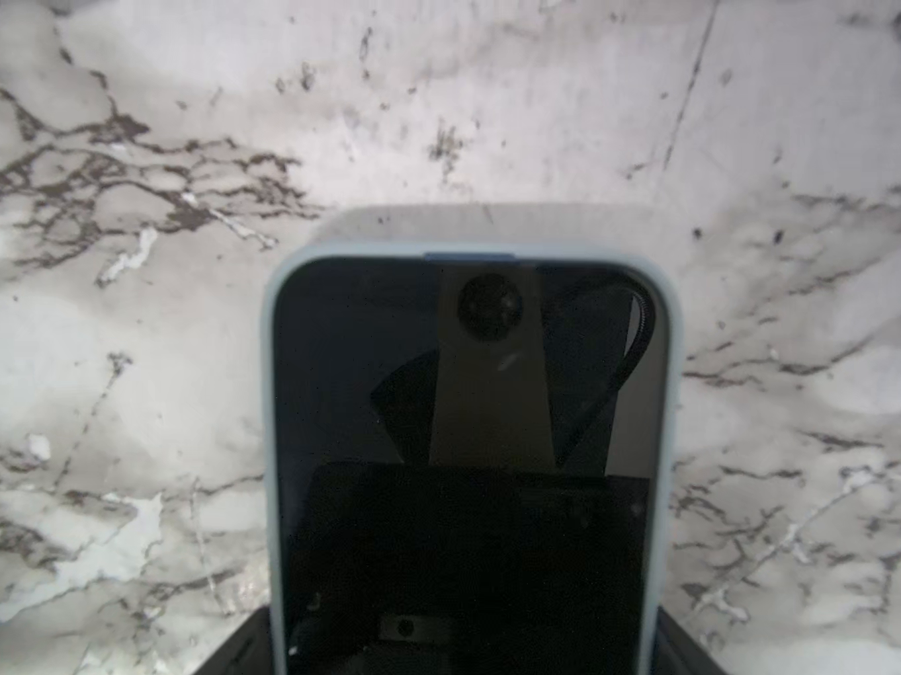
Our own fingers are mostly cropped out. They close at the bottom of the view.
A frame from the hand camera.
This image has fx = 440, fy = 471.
**Question:** right of the claw: the pale blue phone case @ [272, 412]? Answer yes or no.
**Answer:** no

**Question:** On the wrist camera, does the arm need to shift up or down to be pointed dead at the pale blue phone case @ [272, 412]?
**Answer:** up

**Question:** What forward advance puts the fingertips level with the pale blue phone case @ [272, 412]? Roughly is fine.
**Answer:** 0.01 metres

